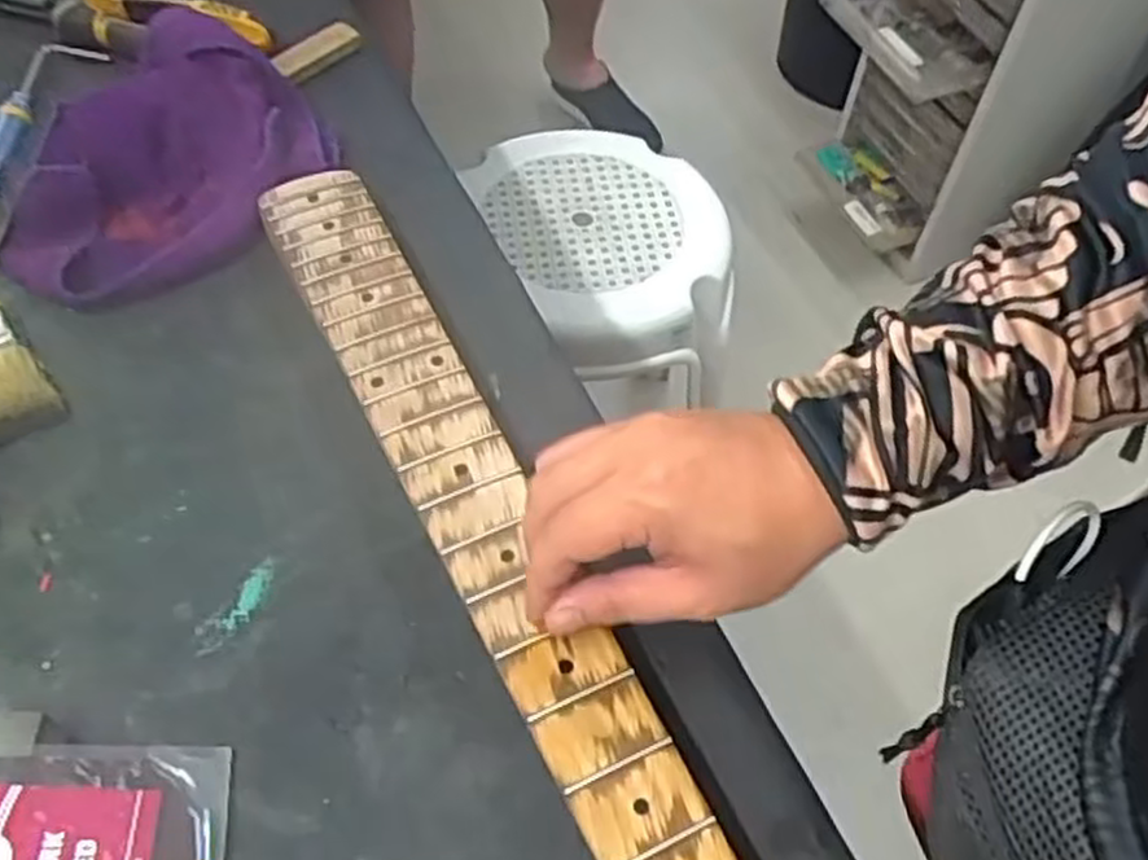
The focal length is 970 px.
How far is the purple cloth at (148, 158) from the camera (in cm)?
54.0
